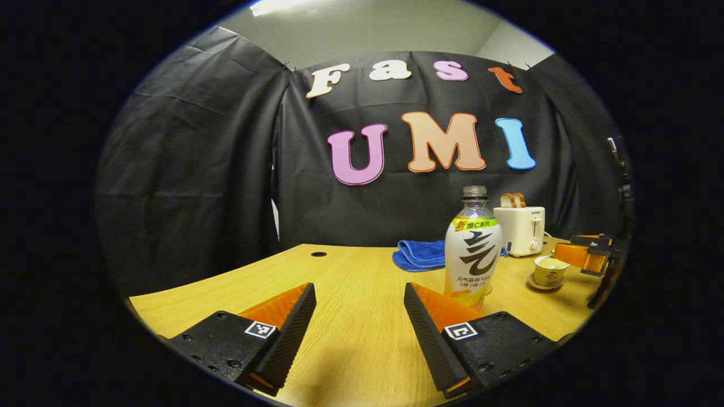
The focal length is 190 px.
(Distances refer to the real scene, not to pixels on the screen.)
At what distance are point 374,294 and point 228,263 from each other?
644mm

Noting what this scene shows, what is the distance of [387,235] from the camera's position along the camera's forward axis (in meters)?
0.780

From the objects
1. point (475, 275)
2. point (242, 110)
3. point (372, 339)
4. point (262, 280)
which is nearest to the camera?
point (475, 275)

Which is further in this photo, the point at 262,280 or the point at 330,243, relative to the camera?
the point at 330,243

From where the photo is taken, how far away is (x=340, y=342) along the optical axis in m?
0.160

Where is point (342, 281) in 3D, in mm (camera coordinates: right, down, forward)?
(-44, 194, 365)

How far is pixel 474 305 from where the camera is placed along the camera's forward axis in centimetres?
13.1

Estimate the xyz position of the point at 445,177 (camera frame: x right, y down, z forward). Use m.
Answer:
(0.353, -0.128, 0.713)

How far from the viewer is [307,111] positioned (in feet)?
2.920

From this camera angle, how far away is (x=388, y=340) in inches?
6.47

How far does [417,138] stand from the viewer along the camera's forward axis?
71.8 cm

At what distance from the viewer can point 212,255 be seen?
0.516 metres

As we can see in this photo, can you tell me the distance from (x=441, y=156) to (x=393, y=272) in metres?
0.571

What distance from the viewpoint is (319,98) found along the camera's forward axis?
0.897 metres

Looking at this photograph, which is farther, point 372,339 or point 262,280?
point 262,280

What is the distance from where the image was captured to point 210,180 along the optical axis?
0.546m

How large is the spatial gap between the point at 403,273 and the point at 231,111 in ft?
3.389

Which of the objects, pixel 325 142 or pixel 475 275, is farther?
pixel 325 142

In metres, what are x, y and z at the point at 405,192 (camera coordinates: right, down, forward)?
(0.183, -0.052, 0.756)

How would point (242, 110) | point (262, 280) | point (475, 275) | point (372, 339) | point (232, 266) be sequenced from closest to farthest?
point (475, 275), point (372, 339), point (262, 280), point (232, 266), point (242, 110)

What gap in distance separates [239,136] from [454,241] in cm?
92.1

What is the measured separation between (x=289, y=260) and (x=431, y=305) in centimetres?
50.4

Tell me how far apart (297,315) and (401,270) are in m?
0.380
